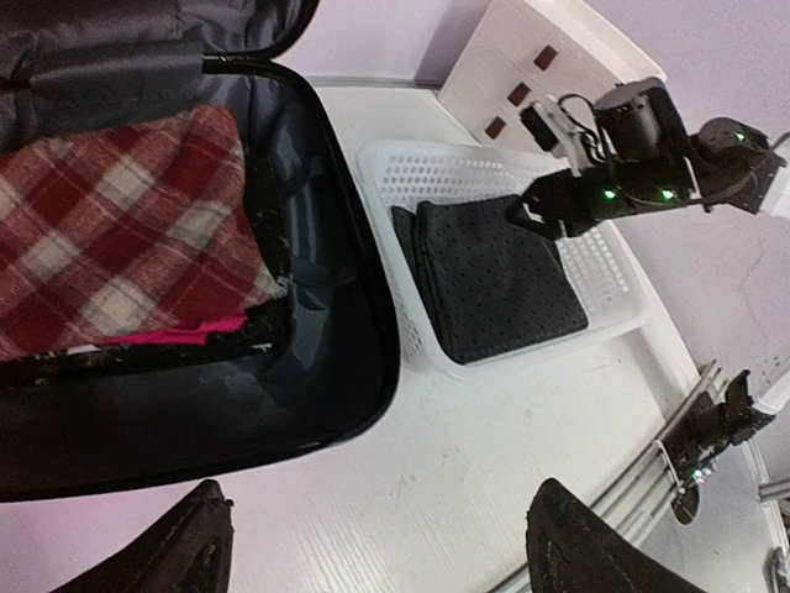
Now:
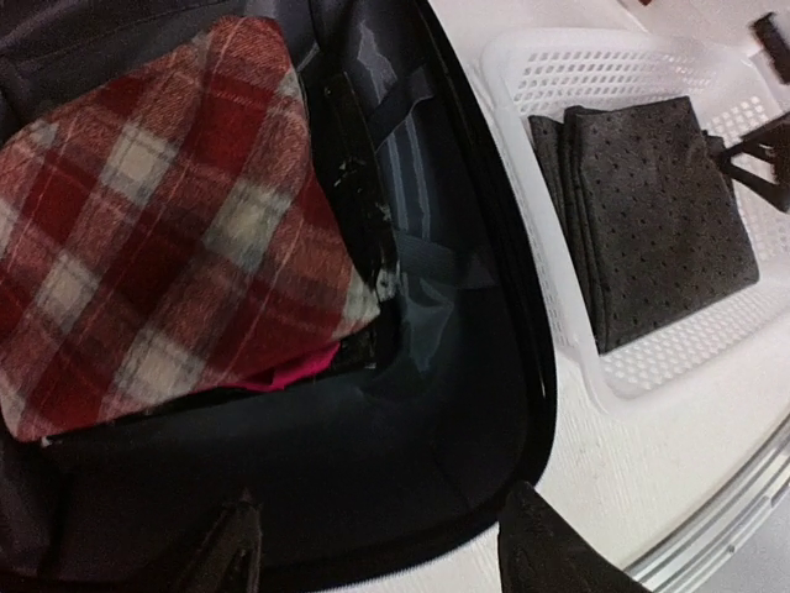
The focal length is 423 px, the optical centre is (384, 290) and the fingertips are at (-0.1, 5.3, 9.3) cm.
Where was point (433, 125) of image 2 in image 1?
[322, 192]
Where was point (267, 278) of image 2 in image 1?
[209, 252]
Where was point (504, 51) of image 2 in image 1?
[372, 152]
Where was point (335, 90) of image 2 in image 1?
[260, 168]
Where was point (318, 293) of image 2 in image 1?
[240, 268]
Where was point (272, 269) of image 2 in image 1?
[214, 247]
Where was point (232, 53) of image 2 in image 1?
[207, 124]
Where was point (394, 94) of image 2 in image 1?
[298, 173]
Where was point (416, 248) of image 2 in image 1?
[304, 267]
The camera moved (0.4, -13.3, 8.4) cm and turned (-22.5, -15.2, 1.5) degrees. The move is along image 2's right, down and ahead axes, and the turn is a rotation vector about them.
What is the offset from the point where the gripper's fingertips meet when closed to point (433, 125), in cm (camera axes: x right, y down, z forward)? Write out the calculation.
Same point in image 1: (322, 192)
Lens distortion: small
With the camera's turn undone = (322, 192) rotated by (22.5, 15.2, -1.5) degrees = (430, -11)
Parallax in y = -11 − 125 = -136 px
Pixels from centre = -11 − 290 = -301 px
Depth = (focal length × move down − pixels from centre × move ahead) / parallax = (423 × (-13.3) − (-301) × 8.4) / (-136) = (-5625.9 − (-2528.4)) / (-136) = -3097.5 / (-136) = 22.8 cm
Right of the camera ≈ 2.8 cm
Down from the camera ≈ -9.4 cm
Offset = (right, down, depth) − fingertips = (2.8, -9.4, 22.8) − (-0.1, 5.3, 9.3) = (2.9, -14.7, 13.5) cm
Between the fingers? no
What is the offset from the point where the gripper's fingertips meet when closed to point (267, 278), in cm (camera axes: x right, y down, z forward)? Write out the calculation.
Same point in image 1: (209, 252)
Lens distortion: small
With the camera's turn undone = (209, 252) rotated by (22.5, 15.2, -1.5) degrees = (316, 81)
Parallax in y = 81 − 278 = -197 px
Pixels from centre = 81 − 290 = -209 px
Depth = (focal length × move down − pixels from centre × move ahead) / parallax = (423 × (-13.3) − (-209) × 8.4) / (-197) = (-5625.9 − (-1755.6)) / (-197) = -3870.3 / (-197) = 19.6 cm
Right of the camera ≈ -5.6 cm
Down from the camera ≈ -0.5 cm
Offset = (right, down, depth) − fingertips = (-5.6, -0.5, 19.6) − (-0.1, 5.3, 9.3) = (-5.5, -5.8, 10.3) cm
Between the fingers? no
